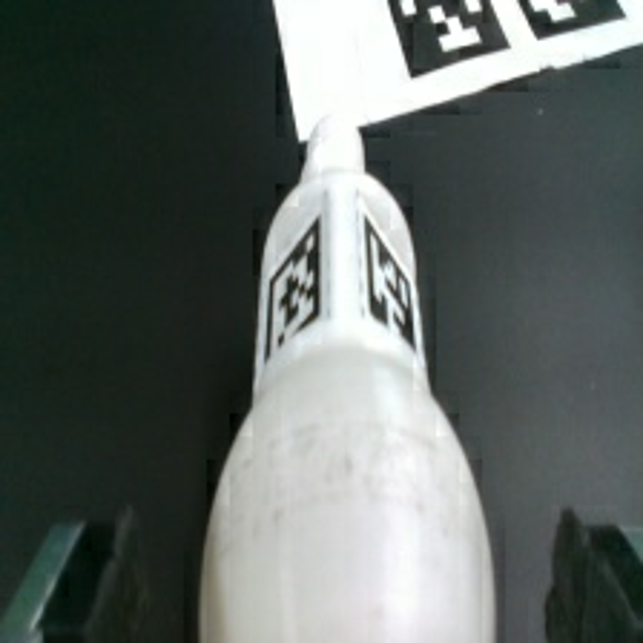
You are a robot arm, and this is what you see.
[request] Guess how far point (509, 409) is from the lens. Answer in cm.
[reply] about 14.7 cm
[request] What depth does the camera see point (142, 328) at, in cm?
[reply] about 15.4 cm
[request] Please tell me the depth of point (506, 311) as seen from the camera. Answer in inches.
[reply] about 6.3 in
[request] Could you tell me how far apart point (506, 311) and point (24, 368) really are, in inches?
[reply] about 6.4 in
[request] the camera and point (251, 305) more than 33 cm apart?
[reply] no
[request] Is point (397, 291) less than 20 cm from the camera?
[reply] yes
